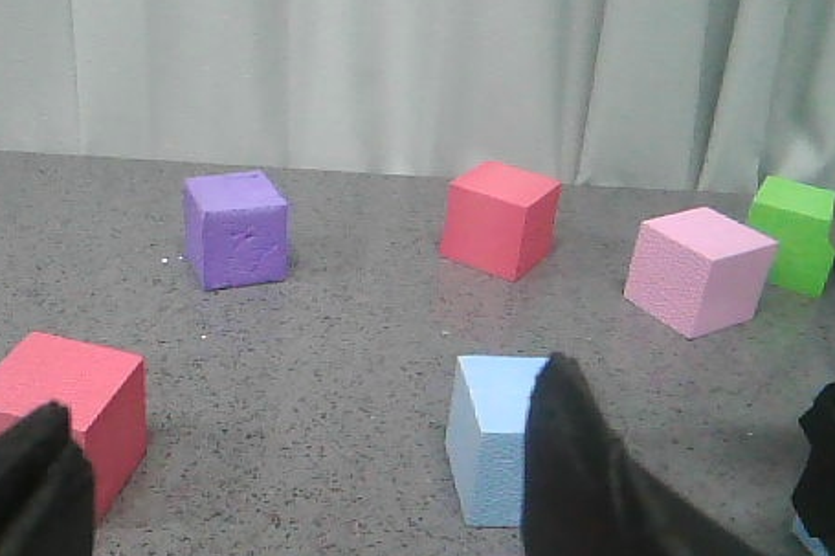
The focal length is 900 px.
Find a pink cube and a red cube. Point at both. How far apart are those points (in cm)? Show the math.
Pink cube: pixel (100, 380), depth ≈ 42.0 cm
Red cube: pixel (500, 219), depth ≈ 63.4 cm
Gap in the image plane ≈ 24.4 cm
Depth gap = 63.4 - 42.0 = 21.4 cm
Distance = √(gap in the image plane² + depth gap²) = √(24.4² + 21.4²) = 32.5 cm
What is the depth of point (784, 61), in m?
0.766
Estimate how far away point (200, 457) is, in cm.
46.9
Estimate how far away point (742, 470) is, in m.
0.483
